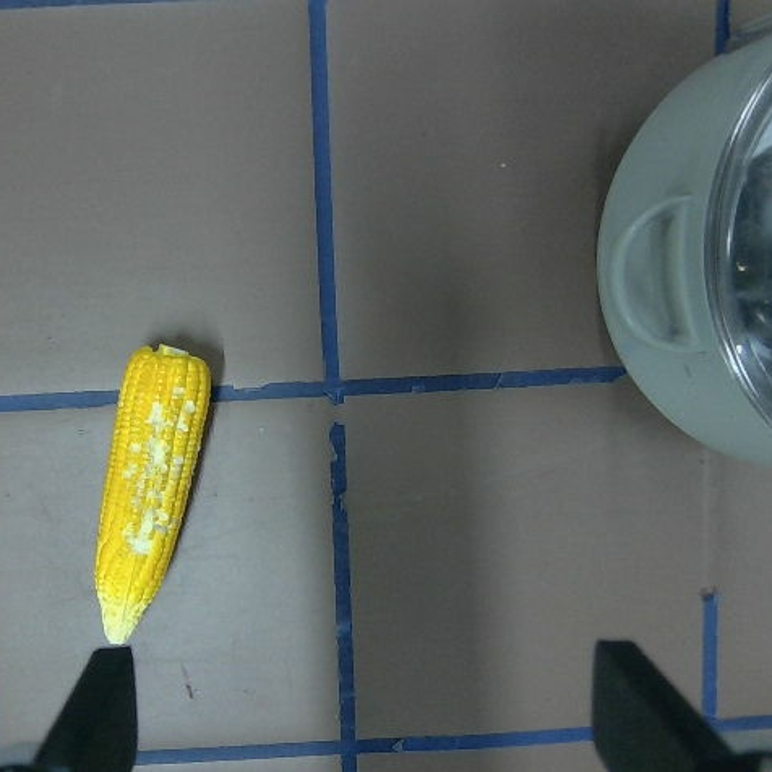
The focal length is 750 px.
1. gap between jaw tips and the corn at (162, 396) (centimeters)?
28.2 cm
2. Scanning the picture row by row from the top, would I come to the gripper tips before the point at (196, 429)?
no
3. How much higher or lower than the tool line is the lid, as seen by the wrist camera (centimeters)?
12.7 cm up
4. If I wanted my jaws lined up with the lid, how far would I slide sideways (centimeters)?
24.5 cm right
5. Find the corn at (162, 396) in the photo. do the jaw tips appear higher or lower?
lower
